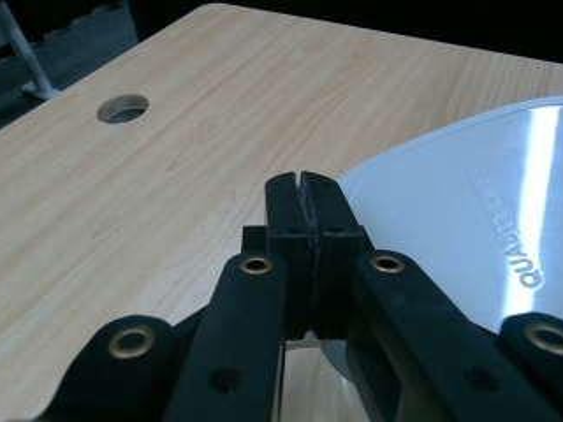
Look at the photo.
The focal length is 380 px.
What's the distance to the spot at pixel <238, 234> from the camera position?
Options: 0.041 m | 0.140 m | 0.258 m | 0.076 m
0.258 m
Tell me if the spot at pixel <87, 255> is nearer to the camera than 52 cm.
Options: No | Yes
Yes
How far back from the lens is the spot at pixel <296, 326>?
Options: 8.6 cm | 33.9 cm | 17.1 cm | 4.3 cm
8.6 cm
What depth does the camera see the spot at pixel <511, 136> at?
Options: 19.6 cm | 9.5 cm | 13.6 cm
9.5 cm
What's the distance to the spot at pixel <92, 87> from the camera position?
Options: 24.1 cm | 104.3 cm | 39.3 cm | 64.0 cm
39.3 cm
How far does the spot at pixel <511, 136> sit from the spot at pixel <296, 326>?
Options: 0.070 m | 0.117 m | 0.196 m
0.070 m
